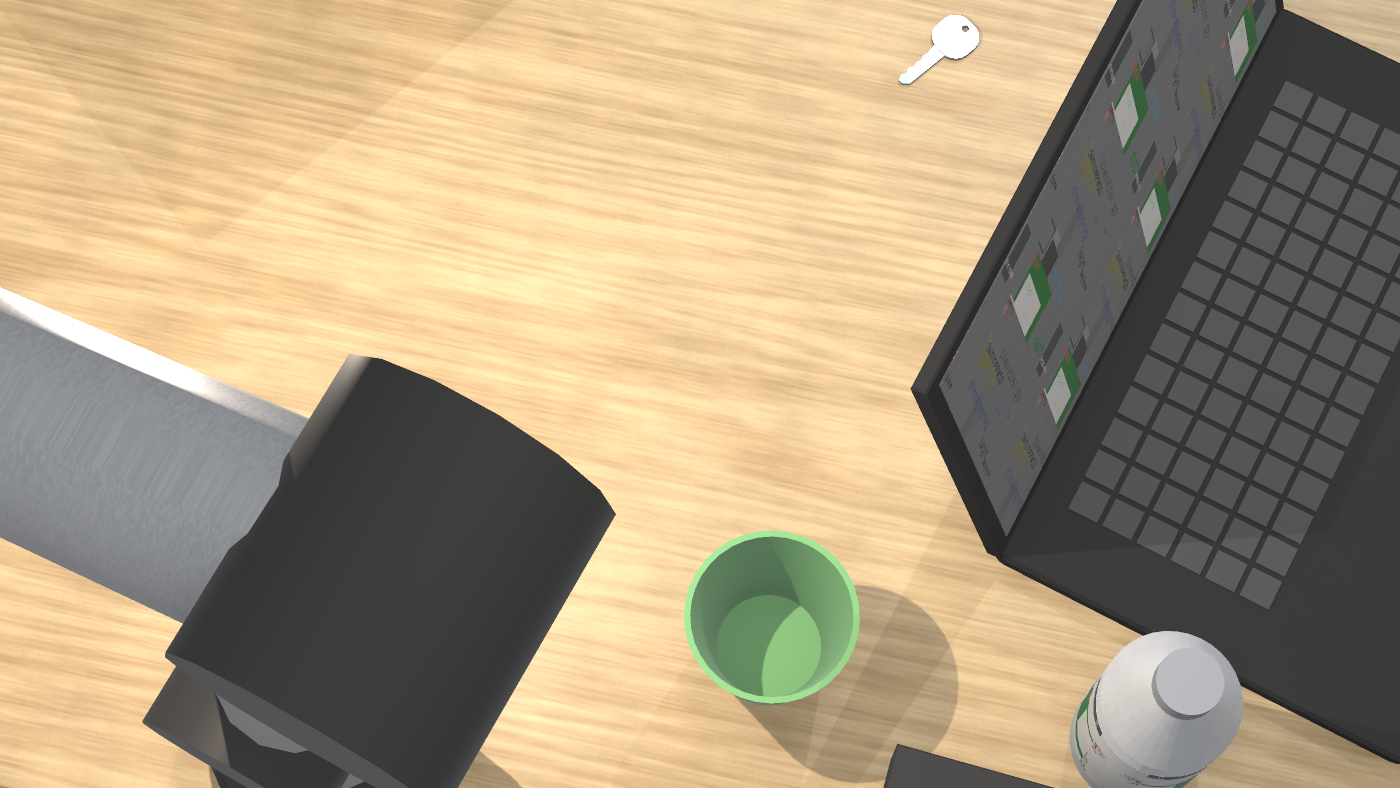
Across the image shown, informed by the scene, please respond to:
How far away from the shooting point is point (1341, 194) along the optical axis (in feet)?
4.702

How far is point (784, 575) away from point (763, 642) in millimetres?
41

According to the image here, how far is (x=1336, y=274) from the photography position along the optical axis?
1421 millimetres

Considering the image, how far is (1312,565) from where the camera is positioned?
4.525ft

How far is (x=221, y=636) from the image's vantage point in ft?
2.441

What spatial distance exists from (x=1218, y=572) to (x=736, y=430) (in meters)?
0.254

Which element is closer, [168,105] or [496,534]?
[496,534]

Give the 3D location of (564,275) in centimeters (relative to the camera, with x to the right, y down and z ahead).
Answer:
(-7.1, -6.2, 143.6)

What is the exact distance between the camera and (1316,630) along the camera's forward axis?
1.370 meters

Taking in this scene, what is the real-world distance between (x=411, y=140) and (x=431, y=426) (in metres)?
0.724

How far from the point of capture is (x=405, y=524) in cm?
74.5

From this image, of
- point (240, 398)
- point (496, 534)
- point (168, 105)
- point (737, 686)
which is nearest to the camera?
point (496, 534)

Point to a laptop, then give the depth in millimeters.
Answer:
(1201, 354), 1409 millimeters

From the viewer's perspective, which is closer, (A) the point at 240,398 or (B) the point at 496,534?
(B) the point at 496,534

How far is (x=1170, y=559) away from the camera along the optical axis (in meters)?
1.380

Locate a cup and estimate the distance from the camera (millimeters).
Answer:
(771, 617), 1381 millimeters

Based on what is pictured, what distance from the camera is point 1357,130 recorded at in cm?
144.3

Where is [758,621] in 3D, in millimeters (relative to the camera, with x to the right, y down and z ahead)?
(29, 114, 1380)

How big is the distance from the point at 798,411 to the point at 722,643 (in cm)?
12.8
